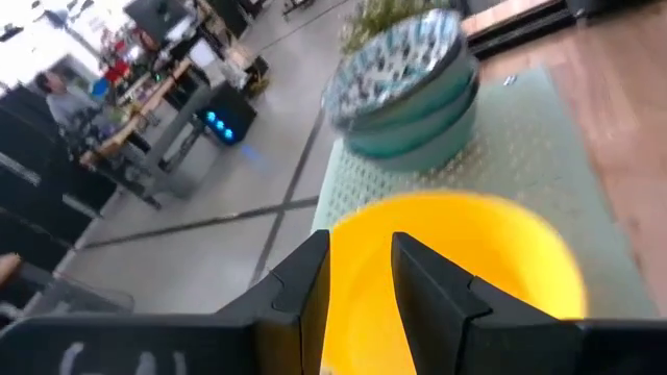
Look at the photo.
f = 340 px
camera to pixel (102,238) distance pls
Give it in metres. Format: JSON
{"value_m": 3.34}

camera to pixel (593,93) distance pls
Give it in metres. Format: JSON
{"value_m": 0.46}

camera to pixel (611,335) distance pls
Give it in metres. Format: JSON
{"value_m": 0.04}

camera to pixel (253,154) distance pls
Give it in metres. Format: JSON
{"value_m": 2.77}

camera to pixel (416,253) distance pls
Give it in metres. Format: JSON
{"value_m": 0.09}

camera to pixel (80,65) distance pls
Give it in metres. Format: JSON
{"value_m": 3.45}

